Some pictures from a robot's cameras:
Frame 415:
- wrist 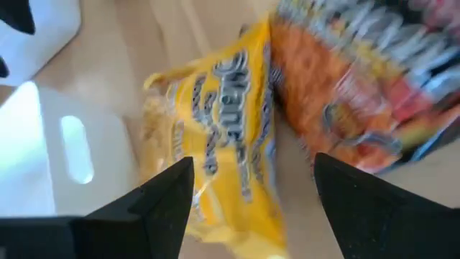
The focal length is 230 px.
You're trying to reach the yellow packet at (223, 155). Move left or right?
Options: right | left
left
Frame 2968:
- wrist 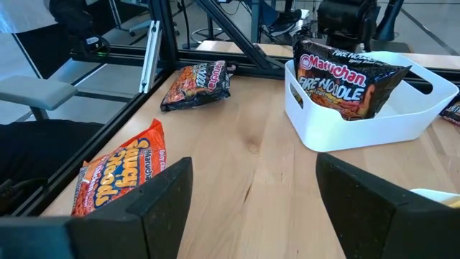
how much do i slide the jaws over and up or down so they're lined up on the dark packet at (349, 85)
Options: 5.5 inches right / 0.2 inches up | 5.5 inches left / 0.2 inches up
5.5 inches right / 0.2 inches up
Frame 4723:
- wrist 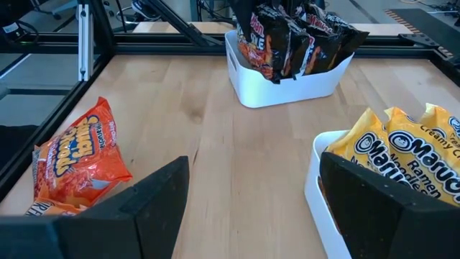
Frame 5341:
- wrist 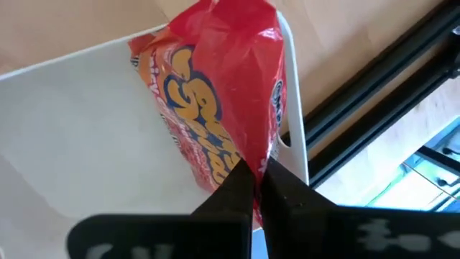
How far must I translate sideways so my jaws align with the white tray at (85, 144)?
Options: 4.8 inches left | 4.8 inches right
4.8 inches left
